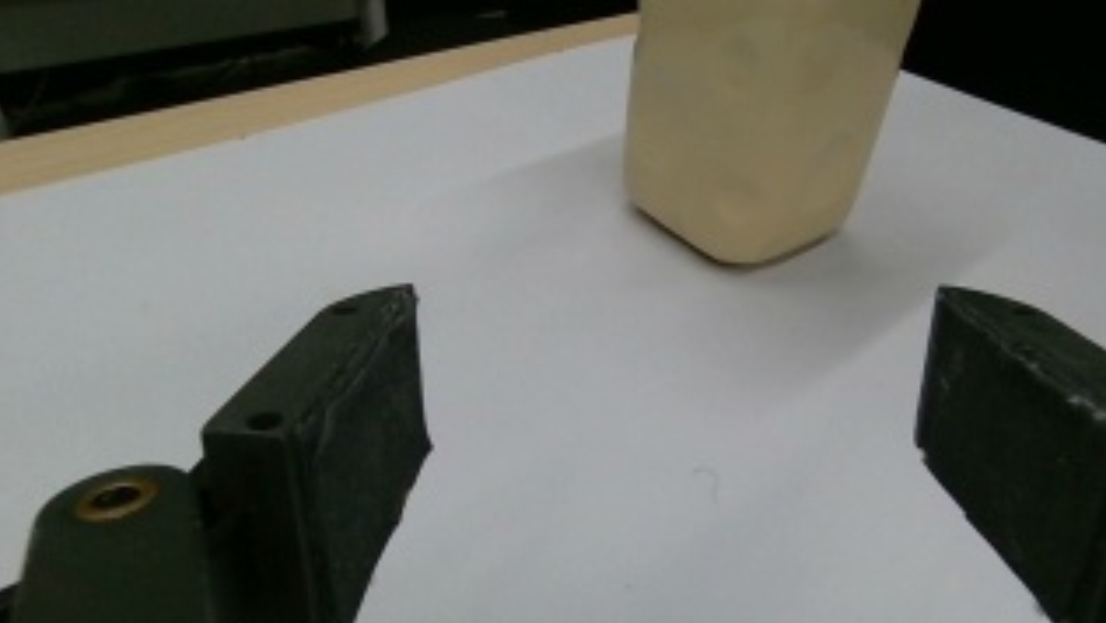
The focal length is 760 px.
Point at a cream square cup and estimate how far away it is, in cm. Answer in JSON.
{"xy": [775, 5], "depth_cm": 24.0}
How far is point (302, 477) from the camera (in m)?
0.07
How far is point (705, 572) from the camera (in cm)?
20.2
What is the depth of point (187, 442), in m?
0.22
